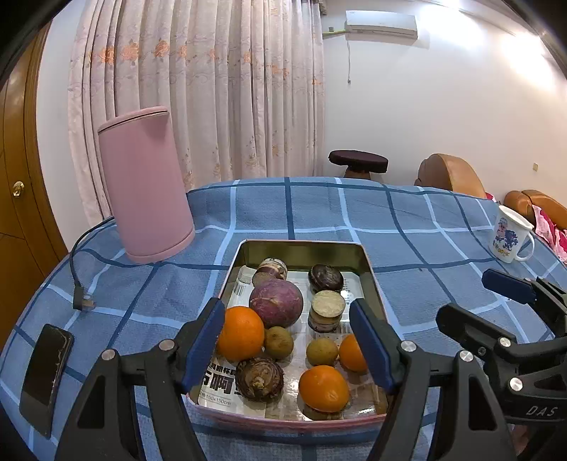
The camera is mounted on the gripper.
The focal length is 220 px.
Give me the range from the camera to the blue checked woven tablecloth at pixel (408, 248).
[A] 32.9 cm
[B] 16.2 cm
A
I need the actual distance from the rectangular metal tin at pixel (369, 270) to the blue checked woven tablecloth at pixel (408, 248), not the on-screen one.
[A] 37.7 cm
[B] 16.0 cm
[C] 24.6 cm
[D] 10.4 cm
B
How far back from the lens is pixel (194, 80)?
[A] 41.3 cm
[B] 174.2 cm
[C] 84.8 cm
C
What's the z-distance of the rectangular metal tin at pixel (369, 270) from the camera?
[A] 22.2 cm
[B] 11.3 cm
A
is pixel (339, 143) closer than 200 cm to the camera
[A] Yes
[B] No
B
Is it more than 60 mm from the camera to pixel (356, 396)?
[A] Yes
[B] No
A
